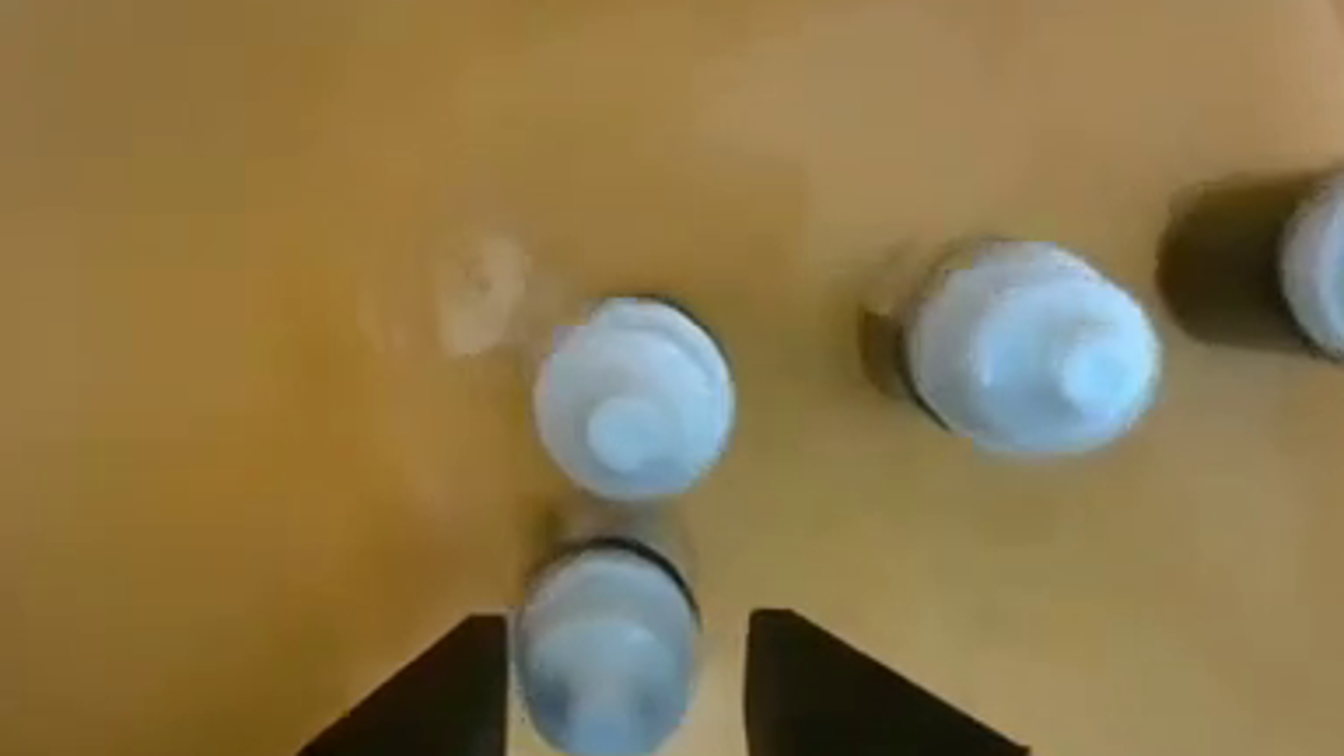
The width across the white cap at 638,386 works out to 0.7 inches.
